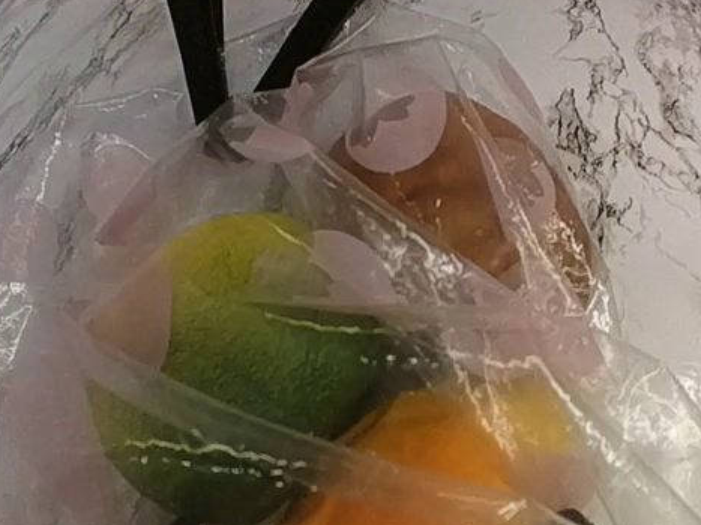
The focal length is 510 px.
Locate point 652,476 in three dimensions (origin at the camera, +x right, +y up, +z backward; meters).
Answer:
(0.086, -0.061, -0.119)

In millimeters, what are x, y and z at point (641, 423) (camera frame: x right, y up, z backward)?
(86, -47, -127)

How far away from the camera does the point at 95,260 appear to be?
18.5 cm

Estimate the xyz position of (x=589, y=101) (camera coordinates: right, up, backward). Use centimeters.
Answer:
(10.3, 7.1, -19.6)

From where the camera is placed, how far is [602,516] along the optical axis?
11.5 centimetres

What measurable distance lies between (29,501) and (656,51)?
337 mm

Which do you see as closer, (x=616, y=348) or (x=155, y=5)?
(x=616, y=348)

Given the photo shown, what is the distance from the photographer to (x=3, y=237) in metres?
0.20

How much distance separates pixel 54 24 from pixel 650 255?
1.293ft

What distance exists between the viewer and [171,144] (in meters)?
0.21

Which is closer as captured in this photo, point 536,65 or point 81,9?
point 536,65

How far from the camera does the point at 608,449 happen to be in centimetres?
12.3

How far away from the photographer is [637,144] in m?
0.18

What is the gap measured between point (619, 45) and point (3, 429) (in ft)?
1.06

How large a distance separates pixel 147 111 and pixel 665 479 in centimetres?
25.8

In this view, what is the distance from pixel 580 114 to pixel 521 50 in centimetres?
4.8

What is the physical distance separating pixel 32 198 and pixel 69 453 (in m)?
0.13

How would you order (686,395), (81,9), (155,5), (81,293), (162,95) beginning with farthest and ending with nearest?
(81,9)
(155,5)
(162,95)
(81,293)
(686,395)

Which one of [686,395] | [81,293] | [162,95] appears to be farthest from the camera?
[162,95]

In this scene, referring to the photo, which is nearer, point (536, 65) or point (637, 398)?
point (637, 398)

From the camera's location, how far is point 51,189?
0.692 ft

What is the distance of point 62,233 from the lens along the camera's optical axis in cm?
19.6

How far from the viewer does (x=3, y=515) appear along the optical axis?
137 millimetres
